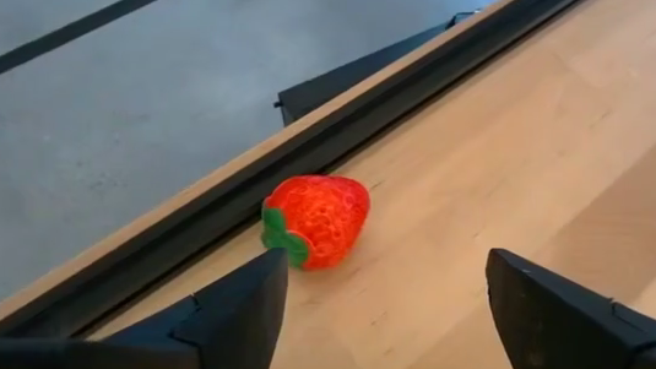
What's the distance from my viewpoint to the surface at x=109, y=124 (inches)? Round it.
47

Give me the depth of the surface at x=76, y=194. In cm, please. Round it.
109

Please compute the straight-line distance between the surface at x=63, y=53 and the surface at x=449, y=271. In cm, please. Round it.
150

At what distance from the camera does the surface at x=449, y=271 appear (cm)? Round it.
19

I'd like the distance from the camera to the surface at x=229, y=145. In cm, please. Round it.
118

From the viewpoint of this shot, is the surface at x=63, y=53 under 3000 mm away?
Yes

